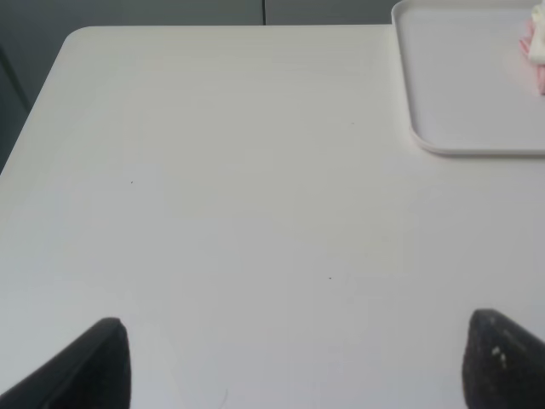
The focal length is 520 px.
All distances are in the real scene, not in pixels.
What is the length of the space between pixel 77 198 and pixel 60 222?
2.9 centimetres

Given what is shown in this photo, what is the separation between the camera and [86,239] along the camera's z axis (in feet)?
1.492

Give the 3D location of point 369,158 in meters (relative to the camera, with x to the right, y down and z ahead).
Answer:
(0.095, -0.043, 0.511)

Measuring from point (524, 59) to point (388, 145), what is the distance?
8.68 inches

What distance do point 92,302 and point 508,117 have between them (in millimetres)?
442

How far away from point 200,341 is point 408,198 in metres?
0.226

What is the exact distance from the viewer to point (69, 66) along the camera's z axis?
0.610 m

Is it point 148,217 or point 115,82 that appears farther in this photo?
point 115,82

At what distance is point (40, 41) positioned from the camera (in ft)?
2.458

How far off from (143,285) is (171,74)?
277 mm

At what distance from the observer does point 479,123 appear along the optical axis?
0.537m

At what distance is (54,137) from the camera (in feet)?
1.758

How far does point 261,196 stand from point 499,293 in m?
0.217

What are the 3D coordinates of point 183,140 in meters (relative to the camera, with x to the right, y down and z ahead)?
(-0.091, -0.064, 0.531)

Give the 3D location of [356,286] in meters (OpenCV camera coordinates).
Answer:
(0.068, 0.068, 0.421)

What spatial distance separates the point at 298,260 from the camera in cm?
43.8

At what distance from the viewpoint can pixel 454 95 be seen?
0.565 meters

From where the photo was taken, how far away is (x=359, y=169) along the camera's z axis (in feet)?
1.649

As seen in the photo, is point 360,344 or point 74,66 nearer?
point 360,344

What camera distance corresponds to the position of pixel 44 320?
1.334 ft

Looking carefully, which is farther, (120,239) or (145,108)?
(145,108)
